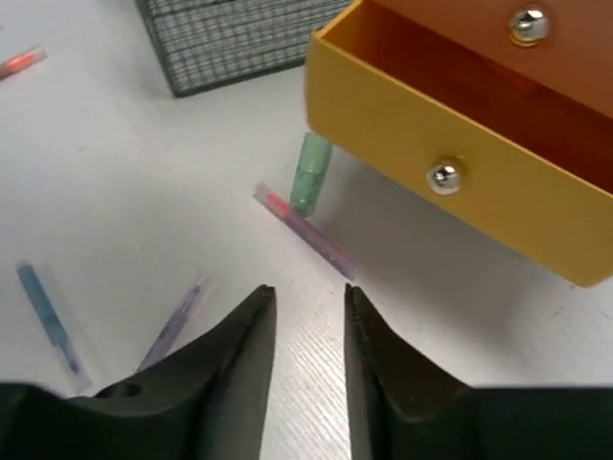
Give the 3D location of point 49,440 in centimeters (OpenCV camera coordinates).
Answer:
(-1.9, 1.5, 3.8)

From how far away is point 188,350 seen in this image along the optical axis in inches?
3.85

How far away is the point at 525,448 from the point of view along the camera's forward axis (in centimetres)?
3.1

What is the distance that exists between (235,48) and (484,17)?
0.330 meters

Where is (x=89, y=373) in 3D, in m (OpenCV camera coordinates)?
(-0.158, 0.104, 0.379)

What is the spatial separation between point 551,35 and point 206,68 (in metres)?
0.363

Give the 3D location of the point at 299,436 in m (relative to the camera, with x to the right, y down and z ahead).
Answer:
(-0.005, 0.144, 0.358)

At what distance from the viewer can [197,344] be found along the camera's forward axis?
0.101 meters

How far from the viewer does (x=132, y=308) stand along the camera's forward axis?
405 millimetres

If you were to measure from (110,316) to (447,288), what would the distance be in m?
0.266

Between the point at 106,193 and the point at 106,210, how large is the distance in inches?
0.71

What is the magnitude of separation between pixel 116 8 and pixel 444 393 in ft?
2.039

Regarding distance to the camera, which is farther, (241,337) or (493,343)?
(493,343)

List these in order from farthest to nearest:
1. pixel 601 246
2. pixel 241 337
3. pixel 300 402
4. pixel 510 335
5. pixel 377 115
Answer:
pixel 510 335 → pixel 300 402 → pixel 377 115 → pixel 601 246 → pixel 241 337

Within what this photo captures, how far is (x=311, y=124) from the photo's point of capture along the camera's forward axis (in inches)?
14.38

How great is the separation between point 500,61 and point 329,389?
0.247 m

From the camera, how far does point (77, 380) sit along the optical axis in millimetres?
376

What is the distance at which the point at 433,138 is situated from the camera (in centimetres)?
30.1

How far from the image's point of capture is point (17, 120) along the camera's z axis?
500mm

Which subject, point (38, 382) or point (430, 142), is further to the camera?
point (38, 382)

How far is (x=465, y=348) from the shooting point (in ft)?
1.285

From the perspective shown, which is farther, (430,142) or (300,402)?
(300,402)

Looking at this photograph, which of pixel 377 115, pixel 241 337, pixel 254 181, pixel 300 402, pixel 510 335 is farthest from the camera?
pixel 254 181
